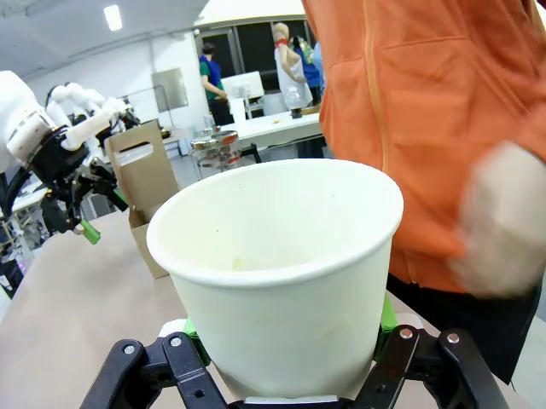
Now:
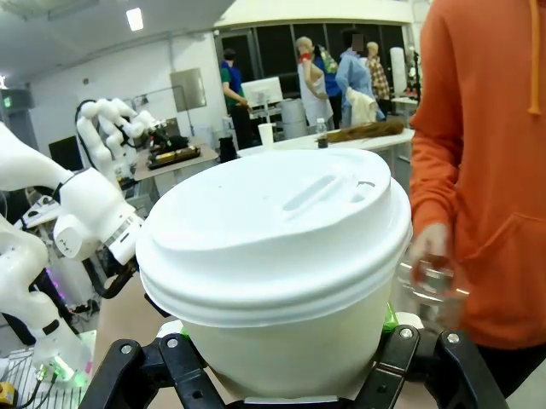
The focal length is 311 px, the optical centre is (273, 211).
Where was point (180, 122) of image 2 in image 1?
[162, 122]
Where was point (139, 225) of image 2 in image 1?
[40, 115]
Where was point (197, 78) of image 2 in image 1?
[178, 78]
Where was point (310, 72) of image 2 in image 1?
[286, 56]
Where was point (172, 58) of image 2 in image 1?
[153, 58]
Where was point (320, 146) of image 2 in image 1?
[294, 116]
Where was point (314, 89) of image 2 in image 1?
[291, 73]
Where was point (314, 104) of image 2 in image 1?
[293, 90]
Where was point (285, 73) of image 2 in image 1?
[266, 71]
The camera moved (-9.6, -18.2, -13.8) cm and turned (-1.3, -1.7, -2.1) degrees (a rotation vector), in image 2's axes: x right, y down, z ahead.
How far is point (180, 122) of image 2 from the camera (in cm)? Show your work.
Same point in image 1: (162, 122)
Lens distortion: too large to triangulate
Estimated depth ~ 592.9 cm
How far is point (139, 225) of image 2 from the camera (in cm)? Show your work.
Same point in image 1: (40, 115)
Lens distortion: too large to triangulate
Estimated depth ~ 48.7 cm
